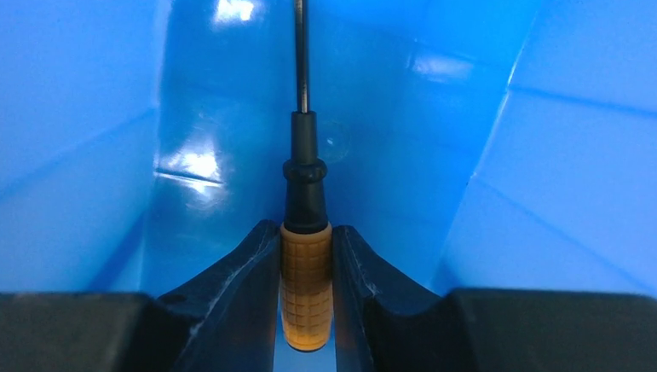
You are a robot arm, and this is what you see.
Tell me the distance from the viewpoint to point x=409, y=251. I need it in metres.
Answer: 0.164
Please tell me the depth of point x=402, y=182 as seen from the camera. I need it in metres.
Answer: 0.152
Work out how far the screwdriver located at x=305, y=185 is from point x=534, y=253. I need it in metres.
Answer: 0.081
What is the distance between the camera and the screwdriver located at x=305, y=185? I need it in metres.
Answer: 0.122
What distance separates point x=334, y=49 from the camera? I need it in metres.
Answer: 0.129
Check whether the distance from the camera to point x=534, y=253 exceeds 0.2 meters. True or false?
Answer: false
